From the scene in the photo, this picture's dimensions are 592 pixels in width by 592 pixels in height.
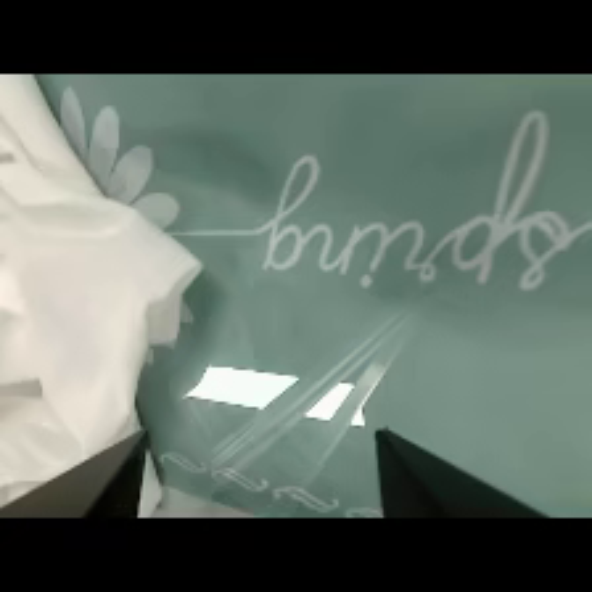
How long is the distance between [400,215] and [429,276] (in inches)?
0.81

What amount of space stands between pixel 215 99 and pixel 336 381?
108 millimetres

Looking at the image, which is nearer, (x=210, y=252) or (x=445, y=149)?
(x=445, y=149)

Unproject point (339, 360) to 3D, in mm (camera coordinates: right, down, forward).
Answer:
(30, 12, 219)

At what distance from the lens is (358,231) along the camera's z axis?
191 mm

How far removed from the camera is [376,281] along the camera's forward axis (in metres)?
0.20

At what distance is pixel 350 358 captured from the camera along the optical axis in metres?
0.22

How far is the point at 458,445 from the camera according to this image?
8.06 inches

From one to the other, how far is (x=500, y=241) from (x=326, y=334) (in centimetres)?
7.1

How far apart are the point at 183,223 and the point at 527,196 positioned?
0.12m

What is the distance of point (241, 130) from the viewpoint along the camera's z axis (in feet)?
0.66

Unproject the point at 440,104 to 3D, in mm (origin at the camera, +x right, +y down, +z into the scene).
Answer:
(48, -59, 160)

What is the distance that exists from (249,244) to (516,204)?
9.3 centimetres

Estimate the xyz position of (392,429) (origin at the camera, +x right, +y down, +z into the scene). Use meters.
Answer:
(0.049, 0.036, 0.218)

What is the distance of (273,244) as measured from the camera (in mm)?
213

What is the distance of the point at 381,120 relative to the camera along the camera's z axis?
171mm

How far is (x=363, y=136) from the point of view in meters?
0.18

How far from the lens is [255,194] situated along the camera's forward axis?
20.8cm

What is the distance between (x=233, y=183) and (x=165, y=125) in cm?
3.4
